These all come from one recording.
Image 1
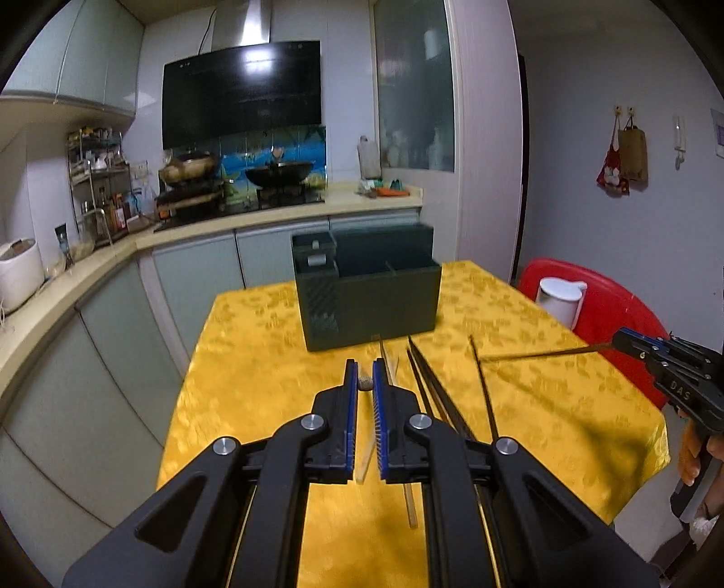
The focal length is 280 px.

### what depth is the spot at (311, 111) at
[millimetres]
1155 mm

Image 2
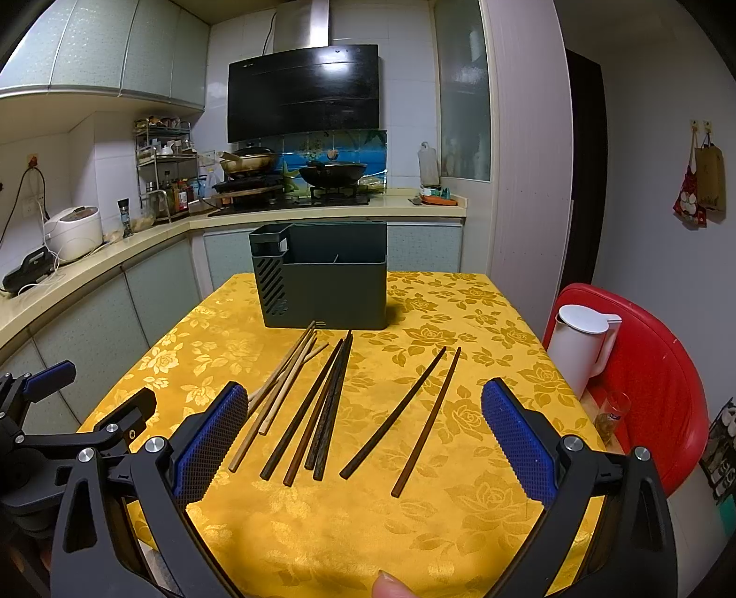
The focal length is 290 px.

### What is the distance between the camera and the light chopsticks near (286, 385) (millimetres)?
331 mm

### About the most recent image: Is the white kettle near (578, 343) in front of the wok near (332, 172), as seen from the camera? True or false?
true

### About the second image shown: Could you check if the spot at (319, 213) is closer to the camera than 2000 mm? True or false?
true

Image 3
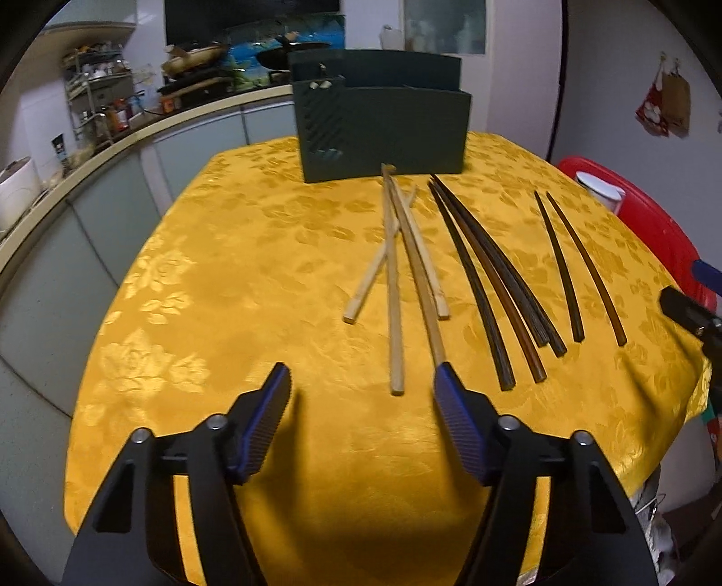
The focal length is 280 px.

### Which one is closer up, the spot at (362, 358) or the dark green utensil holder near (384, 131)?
the spot at (362, 358)

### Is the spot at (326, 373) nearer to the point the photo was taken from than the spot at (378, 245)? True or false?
true

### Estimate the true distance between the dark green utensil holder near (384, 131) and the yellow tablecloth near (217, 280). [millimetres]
236 mm

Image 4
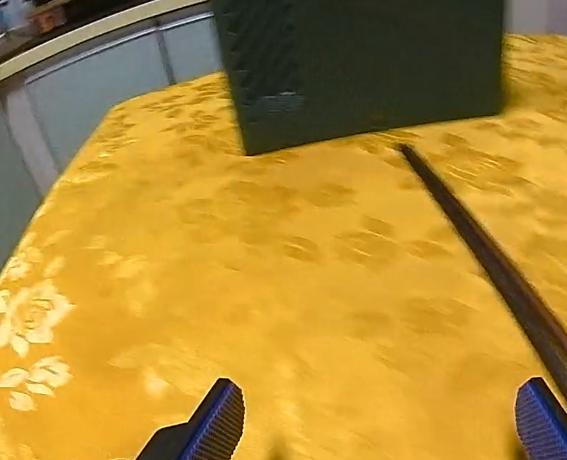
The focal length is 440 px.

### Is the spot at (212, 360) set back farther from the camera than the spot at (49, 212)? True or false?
false

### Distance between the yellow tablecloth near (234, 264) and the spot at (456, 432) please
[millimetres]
138 mm

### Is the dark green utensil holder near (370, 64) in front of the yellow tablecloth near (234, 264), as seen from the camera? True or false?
false

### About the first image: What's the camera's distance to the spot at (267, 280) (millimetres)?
1057 mm

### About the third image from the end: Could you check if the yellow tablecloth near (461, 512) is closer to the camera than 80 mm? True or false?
false

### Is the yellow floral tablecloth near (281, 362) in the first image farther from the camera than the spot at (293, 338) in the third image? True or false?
true

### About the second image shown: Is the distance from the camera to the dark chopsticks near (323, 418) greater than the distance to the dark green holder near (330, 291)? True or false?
false

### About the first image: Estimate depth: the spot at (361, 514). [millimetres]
194 mm

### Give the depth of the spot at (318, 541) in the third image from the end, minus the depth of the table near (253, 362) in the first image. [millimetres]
-223 mm

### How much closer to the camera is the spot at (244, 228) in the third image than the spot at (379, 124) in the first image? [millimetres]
1121 mm

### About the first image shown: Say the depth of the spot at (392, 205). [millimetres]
1070 mm

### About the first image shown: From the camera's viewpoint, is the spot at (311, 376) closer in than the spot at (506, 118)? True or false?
true

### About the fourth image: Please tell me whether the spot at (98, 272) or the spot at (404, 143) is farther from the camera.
the spot at (404, 143)

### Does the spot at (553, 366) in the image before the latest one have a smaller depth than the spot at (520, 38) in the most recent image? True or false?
true

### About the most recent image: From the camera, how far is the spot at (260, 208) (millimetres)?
266 mm

